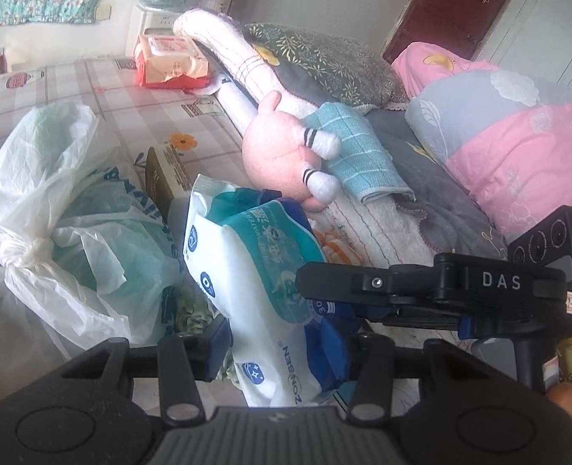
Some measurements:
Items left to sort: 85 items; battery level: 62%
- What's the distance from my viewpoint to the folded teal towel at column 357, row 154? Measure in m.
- About 0.339 m
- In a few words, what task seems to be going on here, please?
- Picking up a package from clutter
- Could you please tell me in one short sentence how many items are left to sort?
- There are 85 items left to sort.
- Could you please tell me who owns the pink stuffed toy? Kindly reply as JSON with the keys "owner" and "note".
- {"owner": null, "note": "I'm sorry, but I can't tell who owns the toy from the photo."}
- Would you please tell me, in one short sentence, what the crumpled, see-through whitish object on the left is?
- It is a plastic bag.
